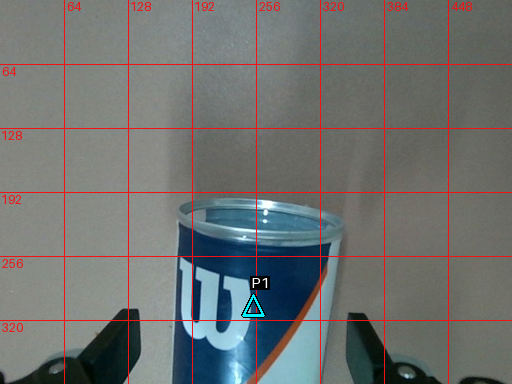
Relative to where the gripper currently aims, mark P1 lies 1 cm to the right and 3 cm up.
